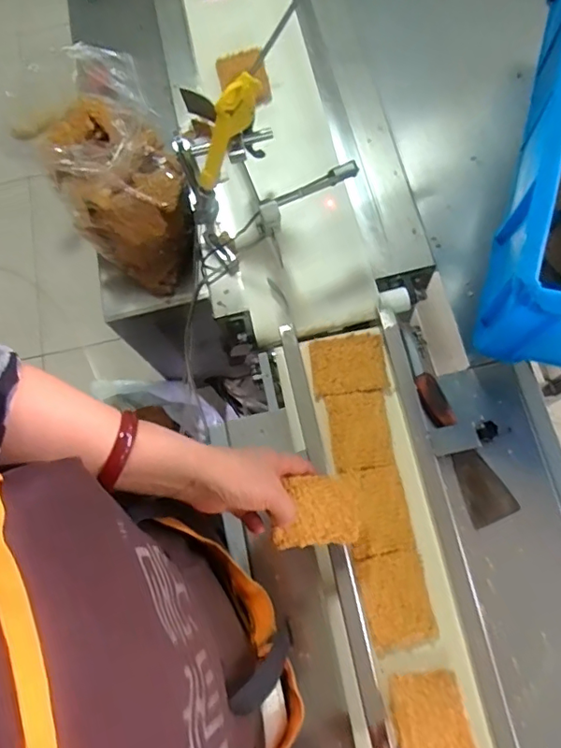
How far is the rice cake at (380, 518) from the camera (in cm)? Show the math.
Edges: (383, 467), (383, 555)
Actual span ≈ 9.7 cm
Span in the image = 555 - 467 = 88 px
Focal length ≈ 530 px
Distance from the camera = focal length · actual span / span in the image = 530 · 9.7 / 88 = 58.4 cm
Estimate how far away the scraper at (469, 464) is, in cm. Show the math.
Edges: (428, 372), (493, 523)
Actual span ≈ 18.5 cm
Span in the image = √((493 - 428)² + (523 - 372)²) = 164 px
Distance from the camera = focal length · actual span / span in the image = 530 · 18.5 / 164 = 59.8 cm
